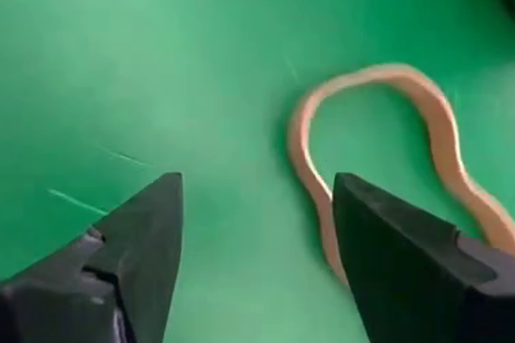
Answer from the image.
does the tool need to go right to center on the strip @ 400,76 yes
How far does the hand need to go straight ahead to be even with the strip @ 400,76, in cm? Around 8.8 cm forward.
